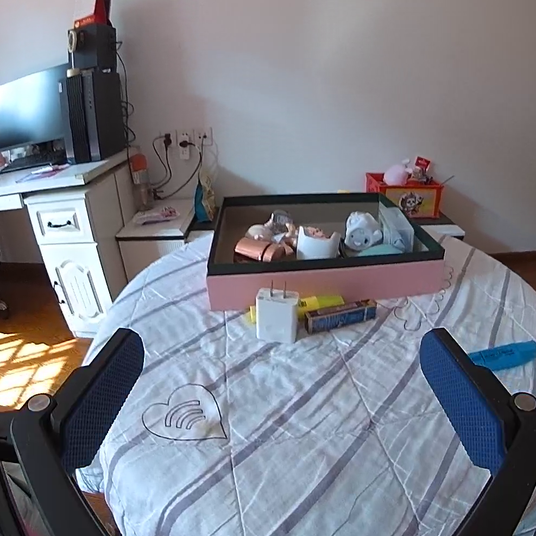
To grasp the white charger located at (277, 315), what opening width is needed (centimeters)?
4.2 centimeters

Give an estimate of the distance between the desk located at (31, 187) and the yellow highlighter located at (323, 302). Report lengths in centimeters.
117.6 centimeters

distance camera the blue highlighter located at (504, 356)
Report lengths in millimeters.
253 millimeters

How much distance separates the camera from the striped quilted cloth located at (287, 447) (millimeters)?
207 millimeters

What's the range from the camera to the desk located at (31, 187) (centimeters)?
98.4 centimeters

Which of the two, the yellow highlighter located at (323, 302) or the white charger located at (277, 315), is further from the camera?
The yellow highlighter

